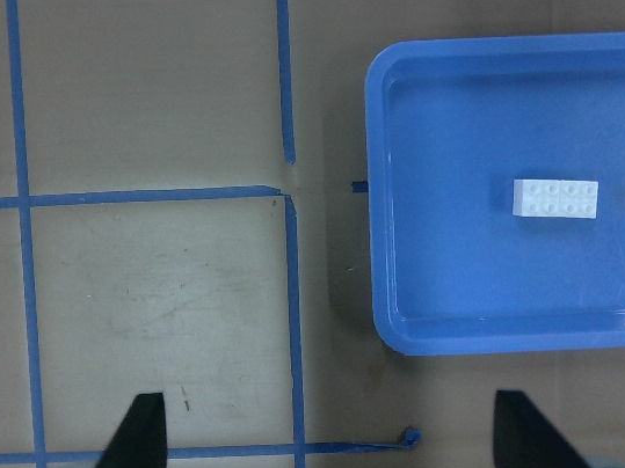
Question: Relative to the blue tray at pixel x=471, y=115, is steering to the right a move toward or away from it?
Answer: toward

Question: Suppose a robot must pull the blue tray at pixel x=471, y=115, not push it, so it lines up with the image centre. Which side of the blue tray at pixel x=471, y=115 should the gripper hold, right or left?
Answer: left

